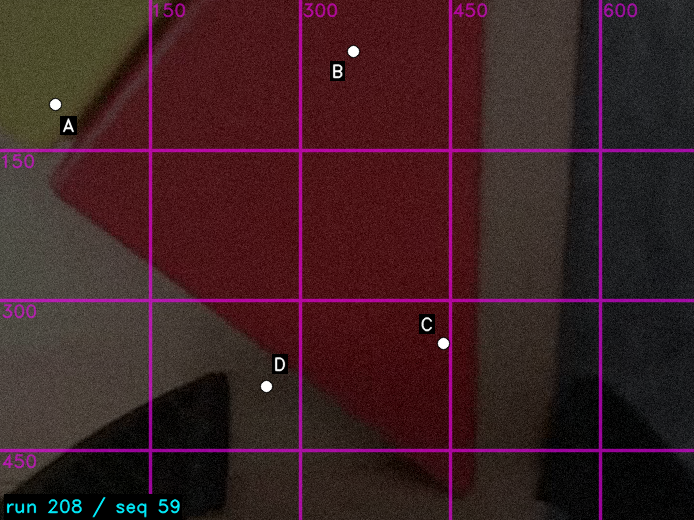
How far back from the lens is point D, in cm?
12.2 centimetres

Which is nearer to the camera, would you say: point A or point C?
point A

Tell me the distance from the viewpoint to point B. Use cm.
9.7 centimetres

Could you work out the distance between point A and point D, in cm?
5.0 centimetres

